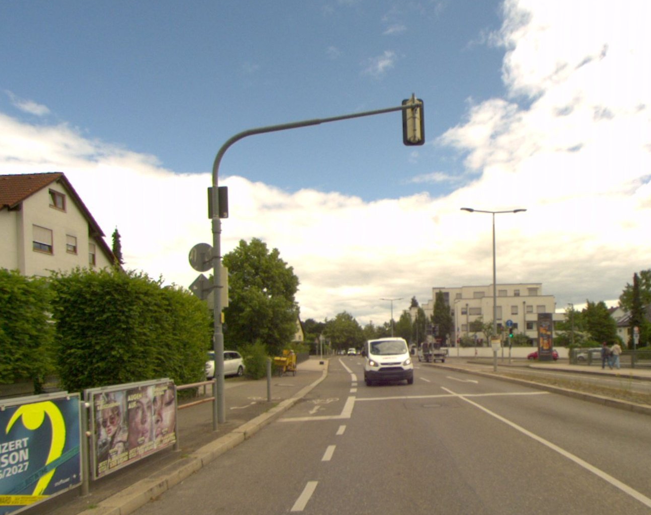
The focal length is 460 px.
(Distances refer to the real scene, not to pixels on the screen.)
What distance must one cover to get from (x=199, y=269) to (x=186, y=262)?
0.32 meters

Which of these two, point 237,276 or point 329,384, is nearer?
point 329,384

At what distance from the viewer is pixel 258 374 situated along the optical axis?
2208 centimetres

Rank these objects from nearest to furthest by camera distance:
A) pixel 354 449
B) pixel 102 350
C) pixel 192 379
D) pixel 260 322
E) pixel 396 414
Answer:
pixel 354 449, pixel 102 350, pixel 396 414, pixel 192 379, pixel 260 322

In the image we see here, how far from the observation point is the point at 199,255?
33.2ft

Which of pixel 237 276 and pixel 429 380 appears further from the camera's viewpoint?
pixel 237 276

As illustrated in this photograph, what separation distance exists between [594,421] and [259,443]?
6.83 m

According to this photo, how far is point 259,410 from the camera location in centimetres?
1211

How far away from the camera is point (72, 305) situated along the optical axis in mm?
9812

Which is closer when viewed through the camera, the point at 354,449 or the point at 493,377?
the point at 354,449

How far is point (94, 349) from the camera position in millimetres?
9659

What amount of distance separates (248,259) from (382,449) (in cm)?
2252

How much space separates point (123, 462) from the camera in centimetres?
549

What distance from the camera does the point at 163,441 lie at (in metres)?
6.44

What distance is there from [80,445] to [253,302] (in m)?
21.9

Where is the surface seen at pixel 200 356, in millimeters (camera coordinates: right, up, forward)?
(-3506, -2909, 13707)

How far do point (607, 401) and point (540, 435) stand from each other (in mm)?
4273

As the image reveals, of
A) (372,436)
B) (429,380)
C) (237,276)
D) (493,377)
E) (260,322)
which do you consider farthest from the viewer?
(237,276)

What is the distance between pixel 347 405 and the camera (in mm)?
13075

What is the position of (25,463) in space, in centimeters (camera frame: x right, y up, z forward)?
(-254, -178, 414)

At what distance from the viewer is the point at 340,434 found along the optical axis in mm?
8669

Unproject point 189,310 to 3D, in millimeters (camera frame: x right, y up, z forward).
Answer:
(-3426, -1461, 12668)

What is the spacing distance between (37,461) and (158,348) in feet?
22.9
